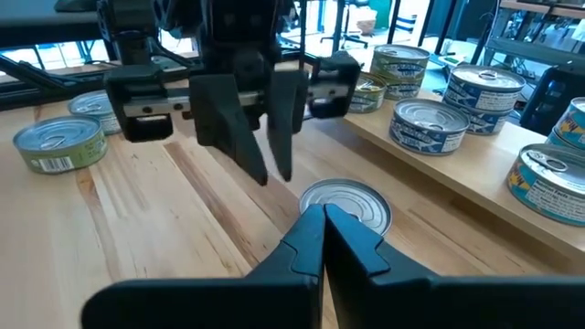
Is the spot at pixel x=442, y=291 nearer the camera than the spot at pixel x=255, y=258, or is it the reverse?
the spot at pixel x=442, y=291

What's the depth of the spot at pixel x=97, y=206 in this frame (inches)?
12 inches

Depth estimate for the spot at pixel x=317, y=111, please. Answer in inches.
11 inches

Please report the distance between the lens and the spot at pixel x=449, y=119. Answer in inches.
14 inches

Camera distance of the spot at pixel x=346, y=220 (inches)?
4 inches

